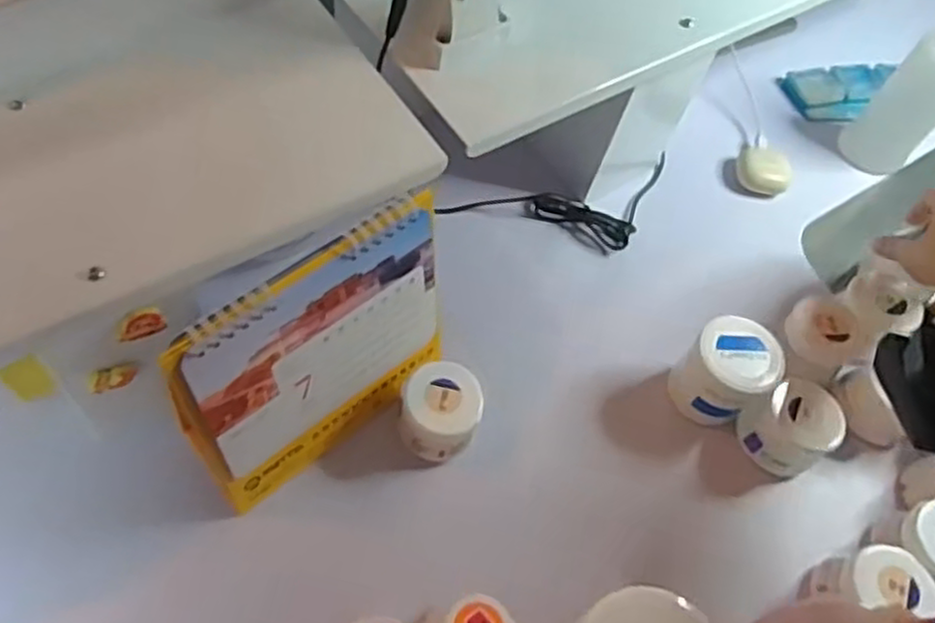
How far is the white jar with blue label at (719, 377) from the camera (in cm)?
49.9
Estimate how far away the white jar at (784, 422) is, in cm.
49.6
